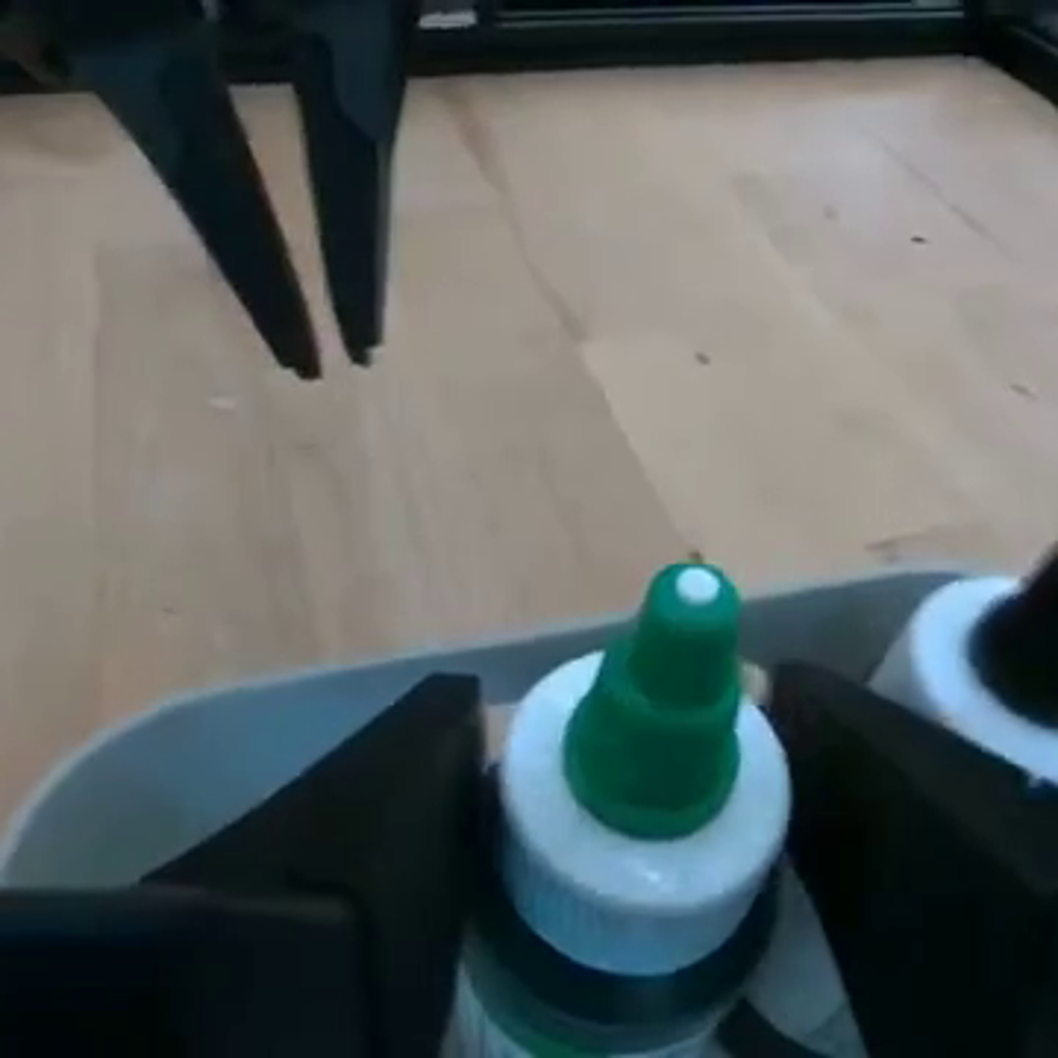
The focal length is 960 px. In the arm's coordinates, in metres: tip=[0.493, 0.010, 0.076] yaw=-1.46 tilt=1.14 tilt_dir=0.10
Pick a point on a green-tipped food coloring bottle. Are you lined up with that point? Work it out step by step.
Green-tipped food coloring bottle: at (668, 733)
Where the gripper would land if it went straight down: (578, 971)
Error right in the picture ≈ -0.001 m
Error up in the picture ≈ -0.022 m, after correcting for the viewing angle (in raw pixels, the point is above the landing spot)
Picture right, in the arm's axes = (cos(yaw), sin(yaw)) = (cos(-1.46), sin(-1.46)) = (0.111, -0.994)
Picture up, in the arm's axes = (-sin(yaw), cos(yaw)) = (0.994, 0.111)
Move = error right × picture right + error up × picture up = -0.001 × (0.111, -0.994) + (-0.022) × (0.994, 0.111) = (-0.022, -0.001) m
Goal = tip + move = (0.493, 0.010) + (-0.022, -0.001) = (0.471, 0.009) m
Distance to move = √((-0.022)² + (-0.001)²) = 0.022 m
Lined up (within 0.02 m)? 0.022 ≥ 0.02, so no
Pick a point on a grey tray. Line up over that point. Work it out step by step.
Grey tray: at (271, 721)
Where the gripper would land if it went straight down: (578, 971)
Error right in the picture ≈ -0.043 m
Error up in the picture ≈ 0.001 m
Picture right, in the arm's axes = (cos(yaw), sin(yaw)) = (cos(-1.46), sin(-1.46)) = (0.111, -0.994)
Picture up, in the arm's axes = (-sin(yaw), cos(yaw)) = (0.994, 0.111)
Move = error right × picture right + error up × picture up = -0.043 × (0.111, -0.994) + 0.001 × (0.994, 0.111) = (-0.004, 0.043) m
Goal = tip + move = (0.493, 0.010) + (-0.004, 0.043) = (0.489, 0.053) m
Distance to move = √((-0.004)² + 0.043²) = 0.043 m
Lined up before the move (within 0.02 m)? 0.043 ≥ 0.02, so no
